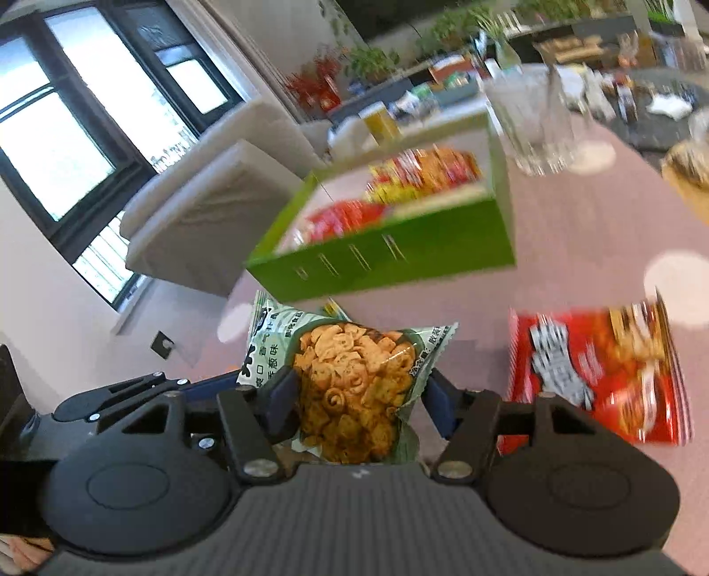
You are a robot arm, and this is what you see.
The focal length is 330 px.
Comparing the surface at (x=349, y=345) and the surface at (x=294, y=110), the smaller distance from the camera belongs to the surface at (x=349, y=345).
A string stretched from the surface at (x=422, y=15) to the surface at (x=294, y=110) would measure 1242 mm.
The distance from the camera to the surface at (x=422, y=15) is 1712 mm.
A string stretched from the surface at (x=349, y=345) to the surface at (x=85, y=212) would measure 1440 mm.
The surface at (x=175, y=374) and the surface at (x=324, y=286) sit about 1095 mm from each other.
